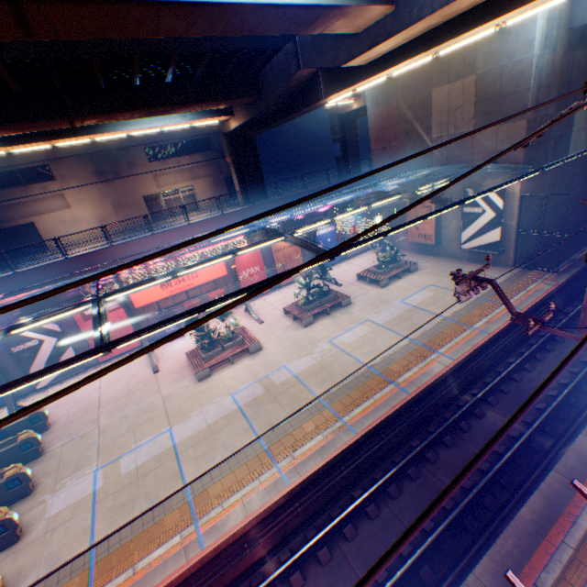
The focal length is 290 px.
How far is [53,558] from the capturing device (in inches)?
365

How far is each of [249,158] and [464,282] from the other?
2766 cm

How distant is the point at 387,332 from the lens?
1644cm

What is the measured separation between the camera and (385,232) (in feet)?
36.1

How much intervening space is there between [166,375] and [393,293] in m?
15.5

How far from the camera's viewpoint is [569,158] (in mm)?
17062

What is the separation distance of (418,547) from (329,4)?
55.8 ft

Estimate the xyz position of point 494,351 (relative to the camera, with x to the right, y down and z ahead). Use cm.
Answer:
(1004, 290, 1463)

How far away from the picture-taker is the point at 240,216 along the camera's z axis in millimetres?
21906

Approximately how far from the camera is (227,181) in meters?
48.1

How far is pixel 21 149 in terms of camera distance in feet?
62.5

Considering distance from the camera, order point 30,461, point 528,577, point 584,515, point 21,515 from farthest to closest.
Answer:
point 30,461, point 21,515, point 584,515, point 528,577

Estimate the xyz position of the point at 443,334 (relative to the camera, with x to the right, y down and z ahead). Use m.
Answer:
(7.84, 2.13, 15.34)

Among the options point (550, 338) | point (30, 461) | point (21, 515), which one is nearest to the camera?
point (21, 515)

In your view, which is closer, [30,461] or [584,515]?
[584,515]

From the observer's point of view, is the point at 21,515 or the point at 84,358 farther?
the point at 21,515

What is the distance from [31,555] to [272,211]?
46.7ft

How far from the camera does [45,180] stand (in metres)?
32.0

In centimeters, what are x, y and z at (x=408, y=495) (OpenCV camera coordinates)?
(391, 687, 997)

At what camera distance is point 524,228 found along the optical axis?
19.9 metres

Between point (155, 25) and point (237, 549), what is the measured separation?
51.3 feet

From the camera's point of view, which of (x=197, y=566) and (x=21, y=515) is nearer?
(x=197, y=566)

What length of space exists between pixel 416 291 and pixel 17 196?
39.7 metres
